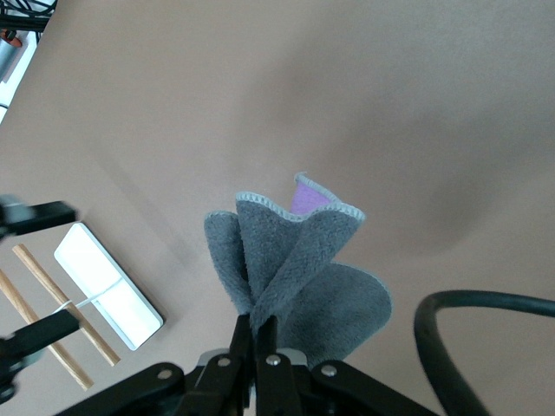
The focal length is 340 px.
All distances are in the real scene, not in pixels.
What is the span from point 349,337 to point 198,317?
16.92 inches

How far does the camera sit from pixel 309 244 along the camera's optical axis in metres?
0.162

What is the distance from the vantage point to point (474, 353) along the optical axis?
40.6 centimetres

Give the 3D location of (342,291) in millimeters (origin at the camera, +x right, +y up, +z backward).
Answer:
(32, -42, -172)

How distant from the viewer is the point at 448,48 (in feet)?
1.155

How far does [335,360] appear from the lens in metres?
0.112

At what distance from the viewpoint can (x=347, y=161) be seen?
1.356 feet

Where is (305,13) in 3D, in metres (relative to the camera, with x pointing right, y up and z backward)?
(0.031, 0.230, -0.391)

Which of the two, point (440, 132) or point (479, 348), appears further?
point (479, 348)

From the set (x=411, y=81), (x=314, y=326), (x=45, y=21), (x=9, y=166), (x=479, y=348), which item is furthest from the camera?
(x=9, y=166)

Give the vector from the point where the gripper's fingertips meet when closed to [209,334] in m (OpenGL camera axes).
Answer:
(-0.104, -0.145, -0.385)

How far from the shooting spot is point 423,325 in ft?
0.434

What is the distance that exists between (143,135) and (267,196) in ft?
0.711

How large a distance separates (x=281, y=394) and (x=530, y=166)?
382 mm

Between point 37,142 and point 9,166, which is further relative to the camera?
point 9,166

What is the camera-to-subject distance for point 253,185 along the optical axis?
1.519ft

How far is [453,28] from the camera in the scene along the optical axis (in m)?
0.346

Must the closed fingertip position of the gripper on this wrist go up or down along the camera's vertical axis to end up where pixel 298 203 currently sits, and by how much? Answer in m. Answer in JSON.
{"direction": "up", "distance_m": 0.063}

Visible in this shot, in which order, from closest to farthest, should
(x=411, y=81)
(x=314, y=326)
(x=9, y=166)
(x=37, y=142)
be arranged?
(x=314, y=326) → (x=411, y=81) → (x=37, y=142) → (x=9, y=166)

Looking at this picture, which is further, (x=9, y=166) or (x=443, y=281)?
(x=9, y=166)

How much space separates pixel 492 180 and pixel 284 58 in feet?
0.912

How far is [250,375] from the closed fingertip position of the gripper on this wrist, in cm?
3.0

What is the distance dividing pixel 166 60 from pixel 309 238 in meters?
0.412

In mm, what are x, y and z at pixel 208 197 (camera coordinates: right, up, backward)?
(-104, 18, -492)

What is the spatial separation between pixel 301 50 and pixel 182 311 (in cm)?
43.7

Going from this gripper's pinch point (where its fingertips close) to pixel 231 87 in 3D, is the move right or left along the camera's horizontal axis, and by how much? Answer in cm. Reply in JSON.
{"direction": "left", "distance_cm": 5.3}

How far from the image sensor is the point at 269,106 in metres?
0.431
